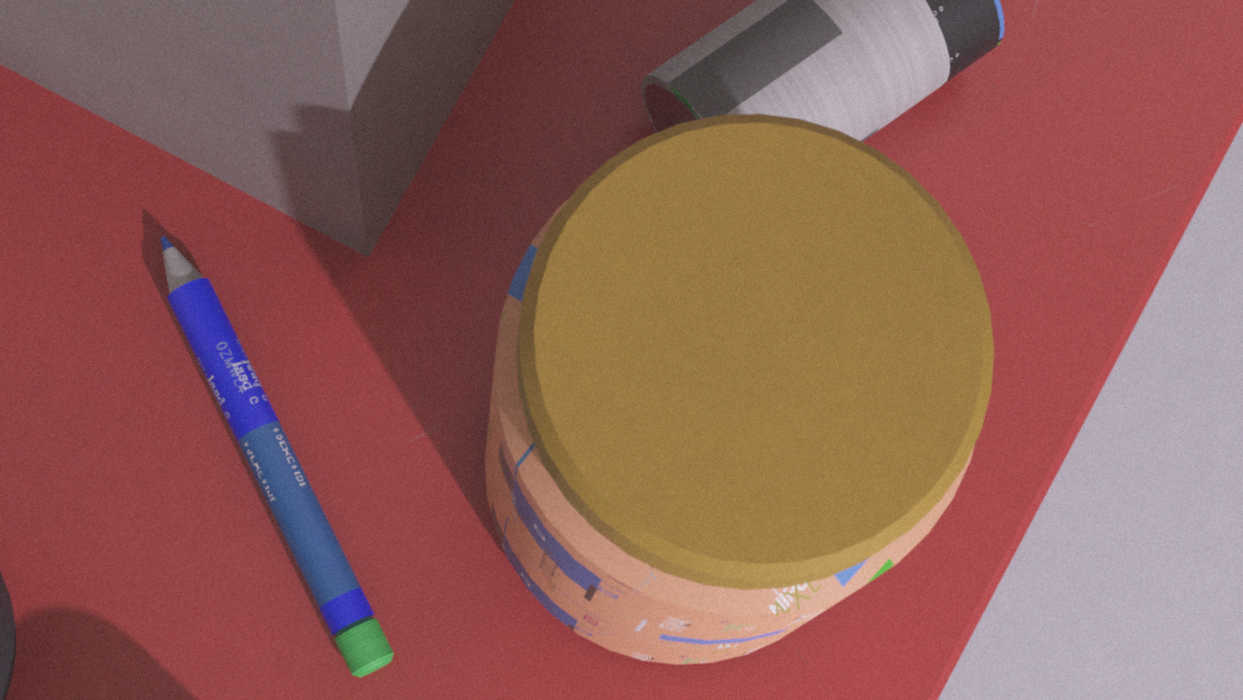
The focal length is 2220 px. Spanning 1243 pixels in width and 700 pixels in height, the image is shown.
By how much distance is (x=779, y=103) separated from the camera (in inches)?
15.62

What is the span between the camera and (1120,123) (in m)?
0.435

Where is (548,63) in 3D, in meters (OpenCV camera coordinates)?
(-0.014, -0.055, 0.429)

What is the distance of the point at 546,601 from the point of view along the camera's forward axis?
1.285 ft

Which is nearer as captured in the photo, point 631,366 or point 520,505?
point 631,366

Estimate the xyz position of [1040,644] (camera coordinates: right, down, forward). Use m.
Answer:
(0.199, 0.140, 1.057)

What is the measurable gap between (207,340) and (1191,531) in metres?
0.763

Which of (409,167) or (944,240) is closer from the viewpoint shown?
(944,240)

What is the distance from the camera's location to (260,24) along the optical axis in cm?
31.7

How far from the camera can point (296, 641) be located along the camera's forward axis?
1.316 ft

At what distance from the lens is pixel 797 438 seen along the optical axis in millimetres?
303

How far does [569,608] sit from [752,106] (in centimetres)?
9.5

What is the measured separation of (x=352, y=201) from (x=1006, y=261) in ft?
0.421

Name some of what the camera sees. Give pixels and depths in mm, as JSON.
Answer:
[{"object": "pen", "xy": [275, 466], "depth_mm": 399}, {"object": "jar", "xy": [732, 386], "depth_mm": 303}]

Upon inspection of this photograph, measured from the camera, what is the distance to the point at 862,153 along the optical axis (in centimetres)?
31.2

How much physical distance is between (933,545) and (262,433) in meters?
0.126

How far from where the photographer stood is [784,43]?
0.399 meters

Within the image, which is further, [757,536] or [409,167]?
[409,167]
